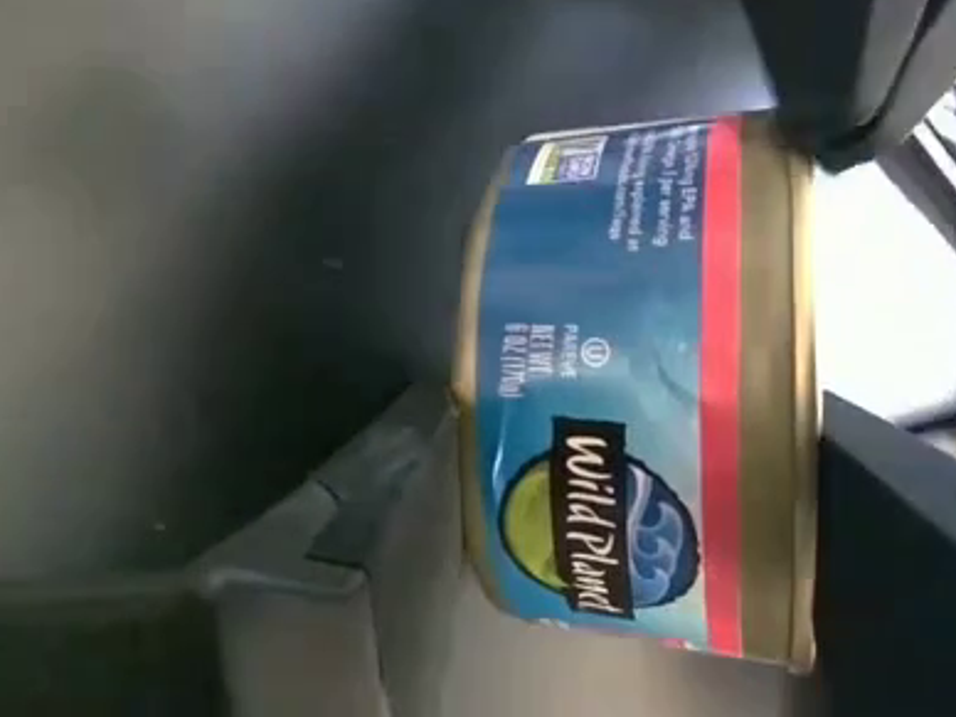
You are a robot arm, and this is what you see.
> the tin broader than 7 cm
no
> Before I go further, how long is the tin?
At its longest, the tin measures roughly 6.5 cm.
